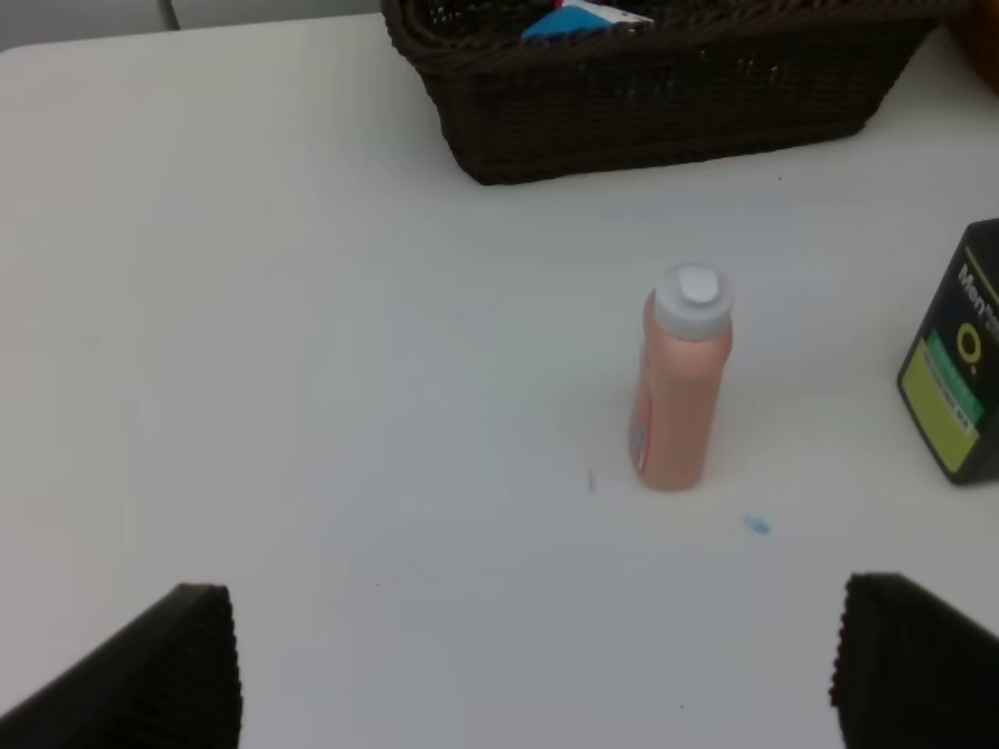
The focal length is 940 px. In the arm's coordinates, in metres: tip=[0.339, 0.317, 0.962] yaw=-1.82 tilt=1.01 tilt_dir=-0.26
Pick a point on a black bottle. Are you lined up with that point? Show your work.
Black bottle: pixel (959, 376)
Where the gripper would land, going straight down: below the image
Error right in the image ≈ 0.185 m
Error up in the image ≈ 0.176 m
Image right, in the arm's axes = (cos(yaw), sin(yaw)) = (cos(-1.82), sin(-1.82)) = (-0.247, -0.969)
Image up, in the arm's axes = (-sin(yaw), cos(yaw)) = (0.969, -0.247)
Move = error right × image right + error up × image up = 0.185 × (-0.247, -0.969) + 0.176 × (0.969, -0.247) = (0.125, -0.223) m
Goal = tip + move = (0.339, 0.317) + (0.125, -0.223) = (0.464, 0.094) m
Length of the move = √(0.125² + (-0.223)²) = 0.256 m
Lined up (within 0.02 m)? 0.256 ≥ 0.02, so no
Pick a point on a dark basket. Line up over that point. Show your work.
Dark basket: pixel (670, 119)
Where the gripper would land, going straight down: below the image
Error right in the image ≈ 0.092 m
Error up in the image ≈ 0.364 m
Image right, in the arm's axes = (cos(yaw), sin(yaw)) = (cos(-1.82), sin(-1.82)) = (-0.247, -0.969)
Image up, in the arm's axes = (-sin(yaw), cos(yaw)) = (0.969, -0.247)
Move = error right × image right + error up × image up = 0.092 × (-0.247, -0.969) + 0.364 × (0.969, -0.247) = (0.330, -0.179) m
Goal = tip + move = (0.339, 0.317) + (0.330, -0.179) = (0.669, 0.138) m
Length of the move = √(0.330² + (-0.179)²) = 0.375 m
Lined up before moving (within 0.02 m)? 0.375 ≥ 0.02, so no
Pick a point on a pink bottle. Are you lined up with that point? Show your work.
Pink bottle: pixel (682, 389)
Where the gripper would land, going straight down: below the image
Error right in the image ≈ 0.067 m
Error up in the image ≈ 0.157 m
Image right, in the arm's axes = (cos(yaw), sin(yaw)) = (cos(-1.82), sin(-1.82)) = (-0.247, -0.969)
Image up, in the arm's axes = (-sin(yaw), cos(yaw)) = (0.969, -0.247)
Move = error right × image right + error up × image up = 0.067 × (-0.247, -0.969) + 0.157 × (0.969, -0.247) = (0.136, -0.104) m
Goal = tip + move = (0.339, 0.317) + (0.136, -0.104) = (0.475, 0.213) m
Length of the move = √(0.136² + (-0.104)²) = 0.171 m
Lined up (within 0.02 m)? 0.171 ≥ 0.02, so no
